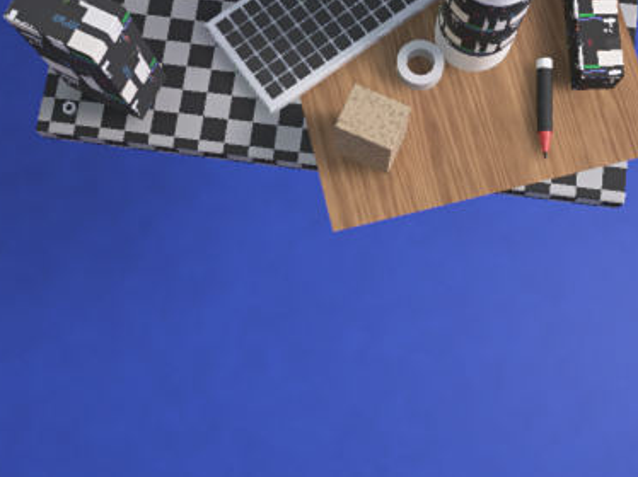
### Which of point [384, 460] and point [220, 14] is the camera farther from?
Point [384, 460].

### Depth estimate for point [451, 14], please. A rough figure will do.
794mm.

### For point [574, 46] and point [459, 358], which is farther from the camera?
Point [459, 358].

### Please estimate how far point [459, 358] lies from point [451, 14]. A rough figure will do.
947mm.

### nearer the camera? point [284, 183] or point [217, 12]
Point [217, 12].

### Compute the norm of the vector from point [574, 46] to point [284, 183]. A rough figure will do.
904mm.

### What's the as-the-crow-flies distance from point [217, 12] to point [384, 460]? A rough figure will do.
998mm.

